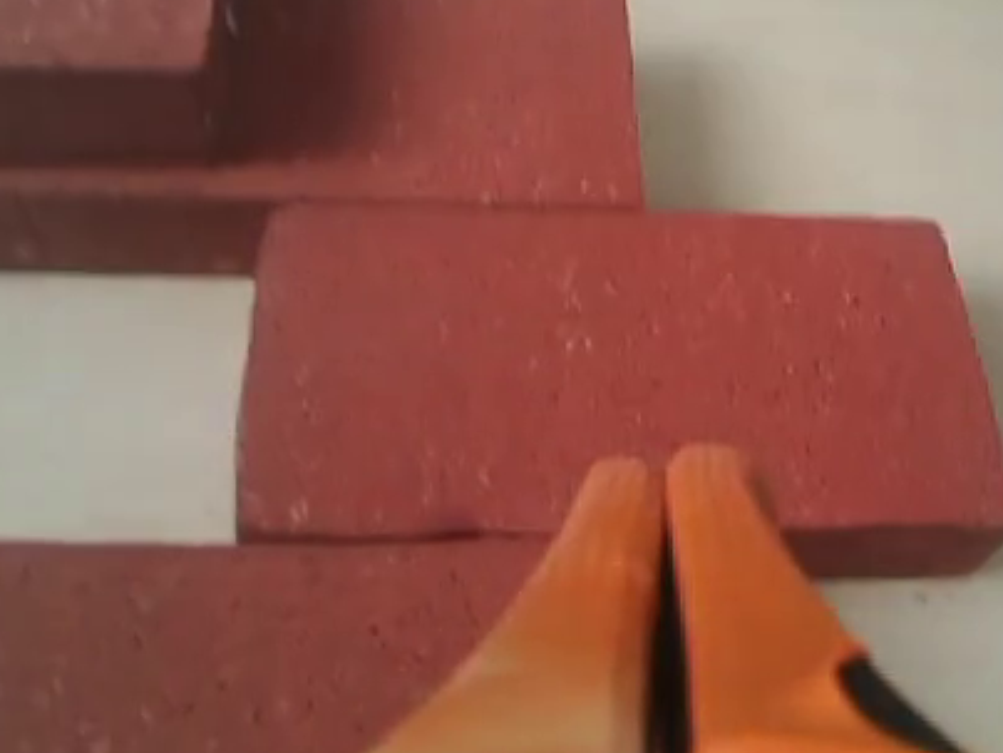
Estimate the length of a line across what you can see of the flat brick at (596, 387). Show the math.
Real size ≈ 23.2 cm
Edge pixels: (248, 375), (992, 402)
Size in pixels = √((992 − 248)² + (402 − 375)²) = 744 px
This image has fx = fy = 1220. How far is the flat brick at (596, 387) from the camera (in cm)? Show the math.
Depth = focal length × real size ÷ size in pixels = 1220 × 23.2 ÷ 744 = 38.0 cm
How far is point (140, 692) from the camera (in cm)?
30.7
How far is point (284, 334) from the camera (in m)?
0.371
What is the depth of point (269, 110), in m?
0.419
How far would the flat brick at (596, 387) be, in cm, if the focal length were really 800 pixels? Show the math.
Depth = focal length × real size ÷ size in pixels = 800 × 23.2 ÷ 744 = 24.9 cm
